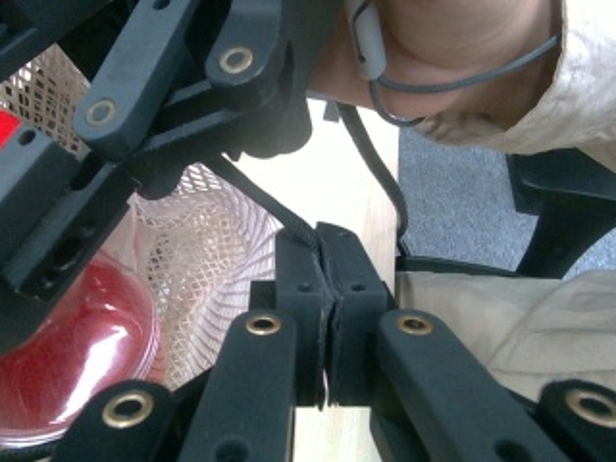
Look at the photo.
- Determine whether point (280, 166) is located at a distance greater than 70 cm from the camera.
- No
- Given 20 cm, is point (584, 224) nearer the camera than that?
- No
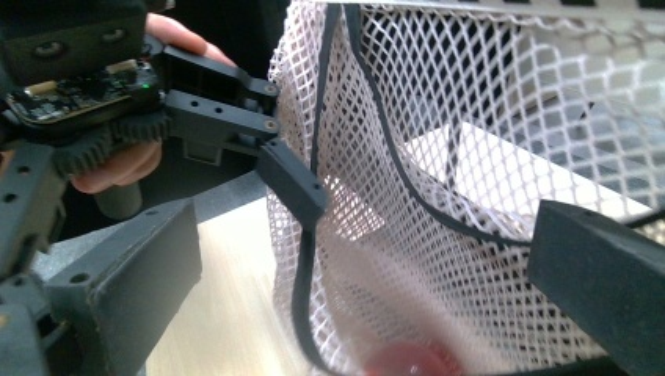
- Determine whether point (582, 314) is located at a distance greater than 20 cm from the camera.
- No
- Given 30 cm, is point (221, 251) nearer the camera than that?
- No
